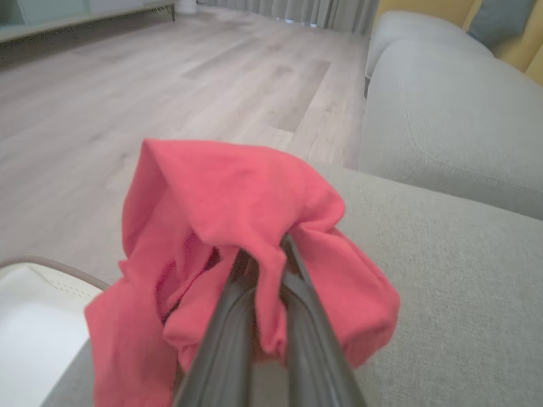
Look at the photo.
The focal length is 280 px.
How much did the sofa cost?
Can't tell from the photo.
What's the range from the camera to the spot at column 399, row 265?
23.8 centimeters
The spot at pixel column 7, row 333 to the spot at column 181, row 55, how far?
183.3 centimeters
Checking: how far is the spot at column 538, row 247 from my camera right now?
27.9 centimeters
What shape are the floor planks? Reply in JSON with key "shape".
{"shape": "rectangular"}
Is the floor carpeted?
No, it looks like wood planks.
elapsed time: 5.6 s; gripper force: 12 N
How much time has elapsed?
5.6 s
